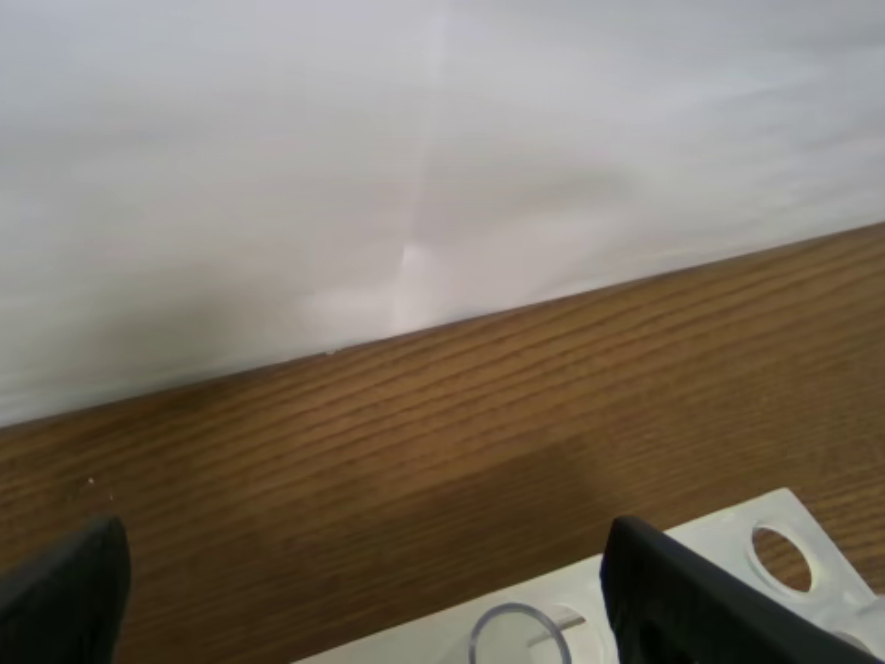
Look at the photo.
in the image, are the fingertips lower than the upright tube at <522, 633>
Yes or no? no
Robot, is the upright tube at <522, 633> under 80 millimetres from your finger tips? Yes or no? no
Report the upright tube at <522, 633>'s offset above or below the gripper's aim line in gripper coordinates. down by 119 millimetres
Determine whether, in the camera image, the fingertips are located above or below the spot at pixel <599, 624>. above
